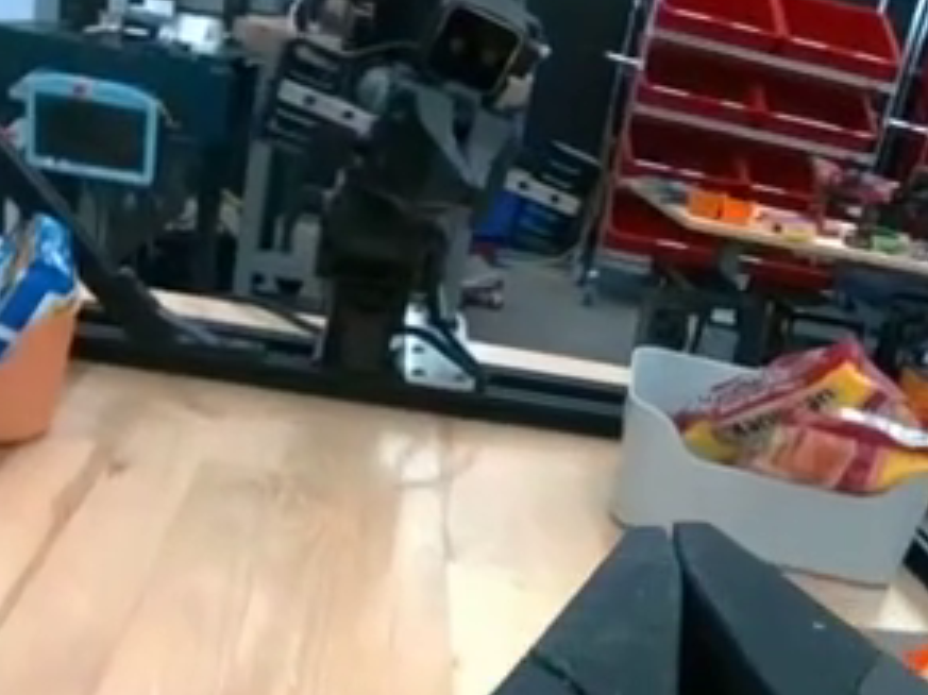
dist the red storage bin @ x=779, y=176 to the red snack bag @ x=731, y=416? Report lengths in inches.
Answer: 163.4 in.
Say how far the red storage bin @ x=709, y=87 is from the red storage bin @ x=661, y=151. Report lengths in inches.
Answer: 13.7 in.
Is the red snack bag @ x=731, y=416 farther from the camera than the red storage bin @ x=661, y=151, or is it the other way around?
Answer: The red storage bin.
